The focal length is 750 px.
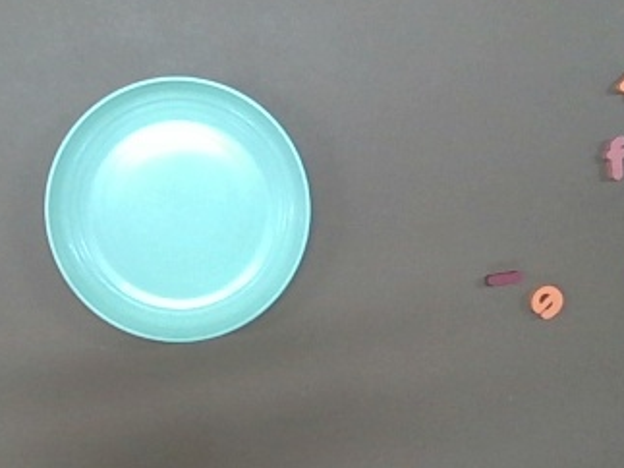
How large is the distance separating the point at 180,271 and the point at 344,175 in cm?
14.8

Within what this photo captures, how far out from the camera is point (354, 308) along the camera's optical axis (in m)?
0.607

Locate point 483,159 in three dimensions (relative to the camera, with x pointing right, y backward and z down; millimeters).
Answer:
(132, -614, -57)

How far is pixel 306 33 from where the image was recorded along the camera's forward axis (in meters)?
0.582

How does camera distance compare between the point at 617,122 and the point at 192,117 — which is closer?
the point at 192,117

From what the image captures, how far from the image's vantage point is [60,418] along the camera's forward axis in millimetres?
573

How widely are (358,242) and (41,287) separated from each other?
25.2 cm

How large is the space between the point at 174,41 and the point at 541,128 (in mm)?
293

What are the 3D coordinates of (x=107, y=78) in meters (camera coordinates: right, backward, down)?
(-0.155, -0.559, -0.117)

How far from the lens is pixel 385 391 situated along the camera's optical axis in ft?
2.023

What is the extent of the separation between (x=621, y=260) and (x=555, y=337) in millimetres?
81

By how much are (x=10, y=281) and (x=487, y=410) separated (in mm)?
401

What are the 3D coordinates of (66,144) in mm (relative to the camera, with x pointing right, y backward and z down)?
(-179, -535, -66)

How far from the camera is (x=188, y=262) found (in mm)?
577

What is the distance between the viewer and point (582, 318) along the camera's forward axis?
0.639 meters

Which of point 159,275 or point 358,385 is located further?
point 358,385

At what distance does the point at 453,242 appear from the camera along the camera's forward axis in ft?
2.019

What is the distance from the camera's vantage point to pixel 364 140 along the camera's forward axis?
59.6 centimetres

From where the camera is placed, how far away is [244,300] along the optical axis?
0.576 metres

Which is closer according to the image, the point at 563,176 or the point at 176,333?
the point at 176,333

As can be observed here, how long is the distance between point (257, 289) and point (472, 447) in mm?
228
